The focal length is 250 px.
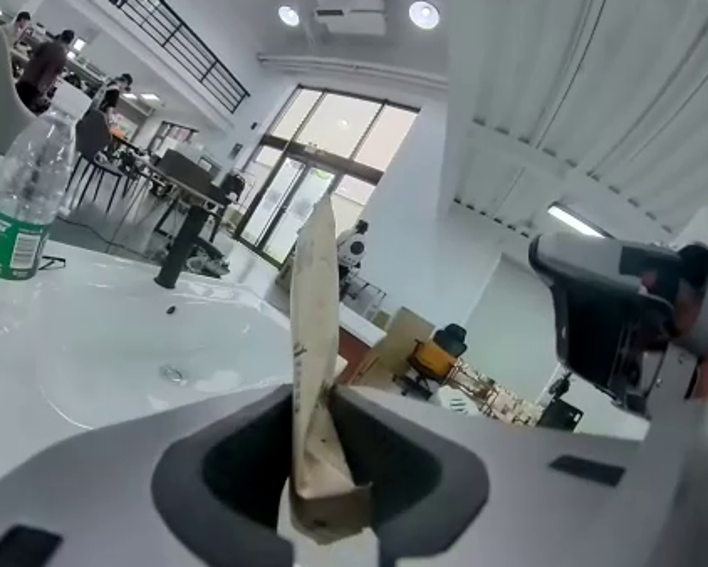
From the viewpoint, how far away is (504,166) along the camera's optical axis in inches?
102.31

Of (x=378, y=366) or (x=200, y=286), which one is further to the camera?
(x=378, y=366)

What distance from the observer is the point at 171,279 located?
0.42 metres

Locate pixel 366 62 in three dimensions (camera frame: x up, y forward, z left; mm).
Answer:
(4463, 4154, -418)

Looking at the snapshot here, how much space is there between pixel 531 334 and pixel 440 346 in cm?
170.1

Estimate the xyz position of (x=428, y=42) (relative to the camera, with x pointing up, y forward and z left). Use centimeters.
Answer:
(440.3, 357.0, -157.7)

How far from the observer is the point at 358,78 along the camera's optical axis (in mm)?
4614

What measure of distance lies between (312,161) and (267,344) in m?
5.17

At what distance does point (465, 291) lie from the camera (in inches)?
157.89

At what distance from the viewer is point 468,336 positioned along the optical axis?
4.07 metres

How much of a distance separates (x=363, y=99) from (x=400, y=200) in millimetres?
2806

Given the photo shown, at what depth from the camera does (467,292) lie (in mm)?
4006

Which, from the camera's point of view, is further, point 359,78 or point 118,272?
point 359,78

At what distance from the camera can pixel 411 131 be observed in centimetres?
433.1

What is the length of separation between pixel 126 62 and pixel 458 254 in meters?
6.85

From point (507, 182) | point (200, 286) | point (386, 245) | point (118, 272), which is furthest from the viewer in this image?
point (386, 245)

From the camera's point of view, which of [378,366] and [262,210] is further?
[262,210]

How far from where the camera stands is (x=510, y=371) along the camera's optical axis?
3945mm

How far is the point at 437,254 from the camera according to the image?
13.431 ft

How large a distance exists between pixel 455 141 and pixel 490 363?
342.6cm

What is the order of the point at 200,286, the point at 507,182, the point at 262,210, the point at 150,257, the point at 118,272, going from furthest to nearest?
the point at 262,210 → the point at 507,182 → the point at 150,257 → the point at 200,286 → the point at 118,272

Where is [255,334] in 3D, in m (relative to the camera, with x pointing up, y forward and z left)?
(-0.125, 0.568, 0.230)

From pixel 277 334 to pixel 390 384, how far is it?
114.24 inches
